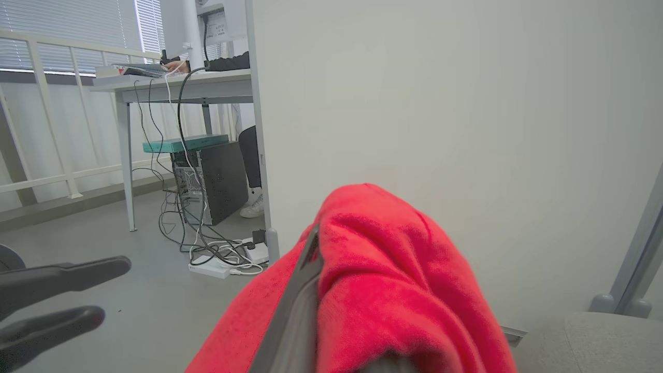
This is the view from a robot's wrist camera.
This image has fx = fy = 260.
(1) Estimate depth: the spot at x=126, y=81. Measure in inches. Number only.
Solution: 40.7
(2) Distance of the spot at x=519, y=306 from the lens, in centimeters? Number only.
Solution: 62.9
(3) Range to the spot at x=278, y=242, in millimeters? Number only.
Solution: 901
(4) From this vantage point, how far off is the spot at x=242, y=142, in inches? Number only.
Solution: 58.5
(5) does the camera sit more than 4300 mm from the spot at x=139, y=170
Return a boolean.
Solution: false
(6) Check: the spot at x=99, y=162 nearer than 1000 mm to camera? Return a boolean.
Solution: false
